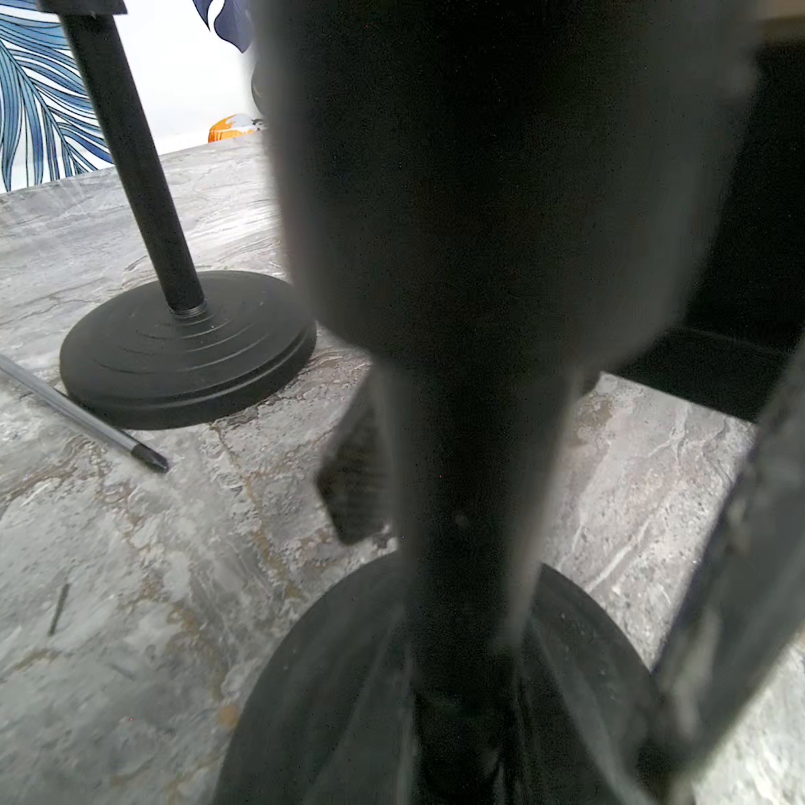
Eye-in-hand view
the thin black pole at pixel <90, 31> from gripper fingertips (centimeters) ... 21.1
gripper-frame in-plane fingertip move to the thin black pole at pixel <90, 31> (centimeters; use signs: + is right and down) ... [-12.7, -11.8]
